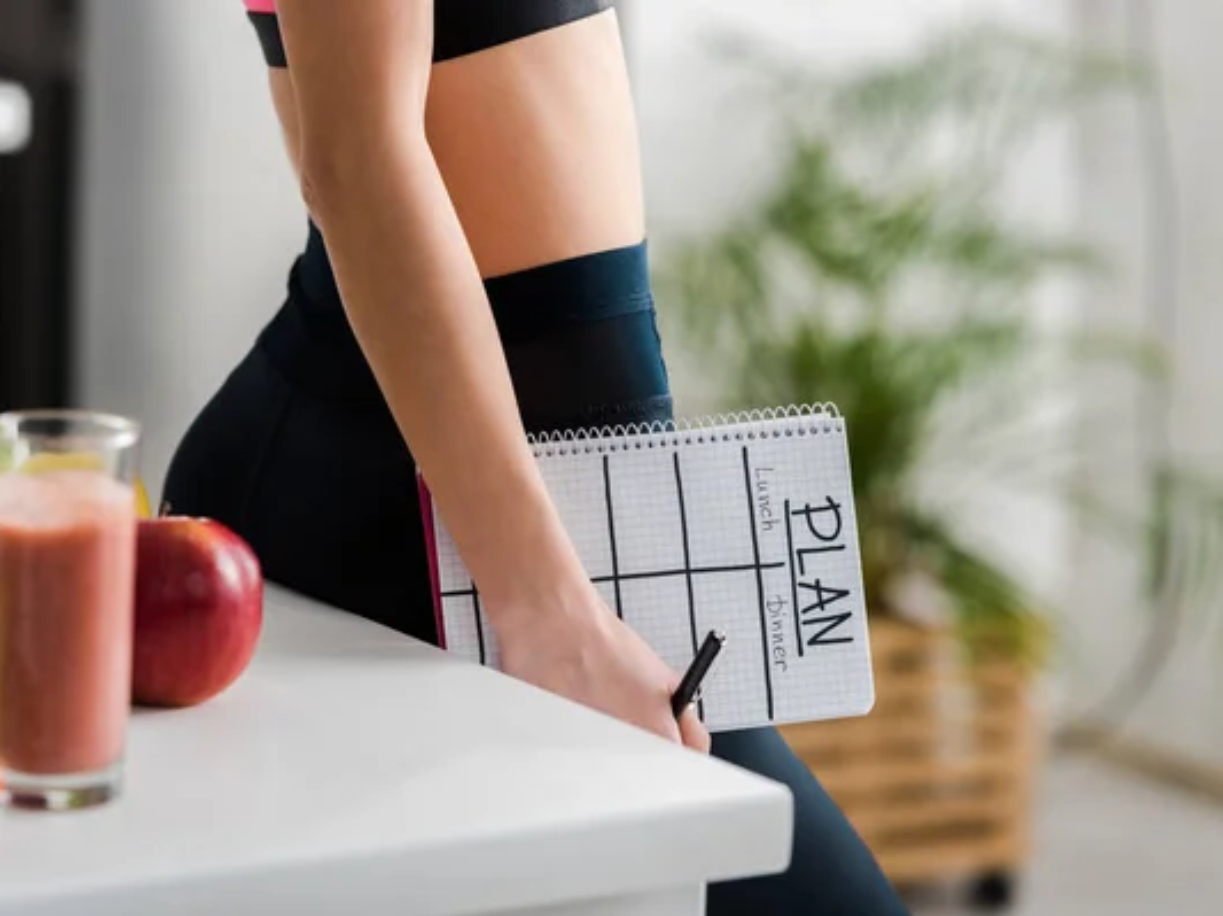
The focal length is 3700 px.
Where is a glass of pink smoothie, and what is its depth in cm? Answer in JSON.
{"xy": [60, 604], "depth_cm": 143.9}
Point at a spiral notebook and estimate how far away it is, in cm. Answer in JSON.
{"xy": [710, 556], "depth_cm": 176.7}
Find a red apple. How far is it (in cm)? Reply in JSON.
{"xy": [193, 611], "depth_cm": 159.4}
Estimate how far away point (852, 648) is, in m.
1.766
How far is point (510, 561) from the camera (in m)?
1.702
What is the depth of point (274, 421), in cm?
189.3
